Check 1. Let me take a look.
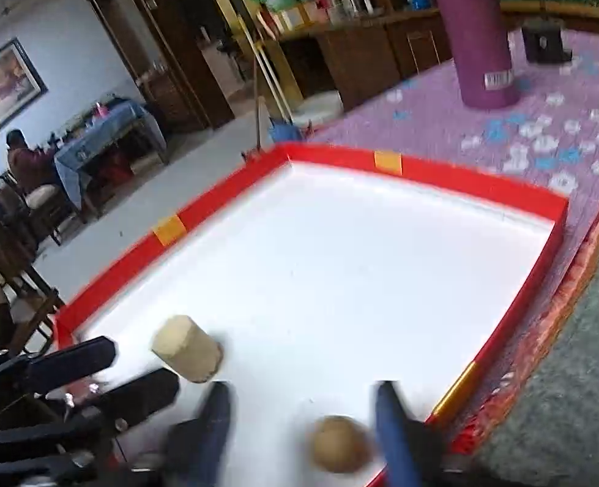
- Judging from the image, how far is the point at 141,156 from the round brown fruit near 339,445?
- About 398cm
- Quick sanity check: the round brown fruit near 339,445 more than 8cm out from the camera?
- Yep
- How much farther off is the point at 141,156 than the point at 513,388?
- About 348cm
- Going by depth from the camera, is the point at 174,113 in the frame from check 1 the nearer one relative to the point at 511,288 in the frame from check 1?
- Nope
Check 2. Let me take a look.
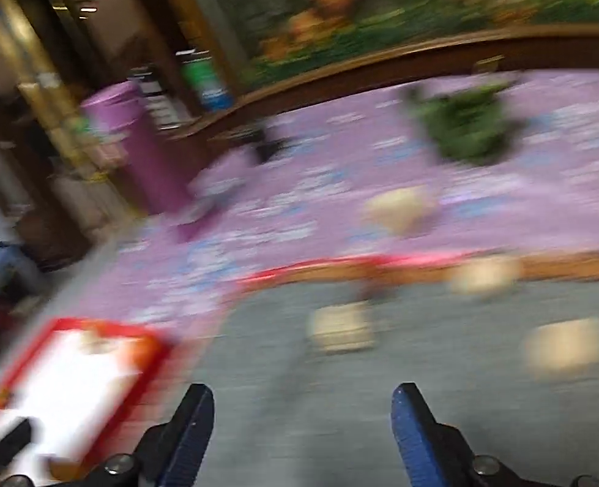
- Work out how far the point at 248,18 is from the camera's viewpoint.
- About 136cm
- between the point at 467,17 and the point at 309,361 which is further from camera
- The point at 467,17
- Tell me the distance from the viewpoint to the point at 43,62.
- About 167cm
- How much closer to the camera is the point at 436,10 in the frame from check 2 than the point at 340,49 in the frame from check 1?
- 51cm
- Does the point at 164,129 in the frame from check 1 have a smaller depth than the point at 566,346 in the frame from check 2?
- Nope
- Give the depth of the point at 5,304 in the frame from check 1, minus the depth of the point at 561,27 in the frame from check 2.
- 23cm
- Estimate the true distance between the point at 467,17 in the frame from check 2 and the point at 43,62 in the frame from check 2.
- About 218cm
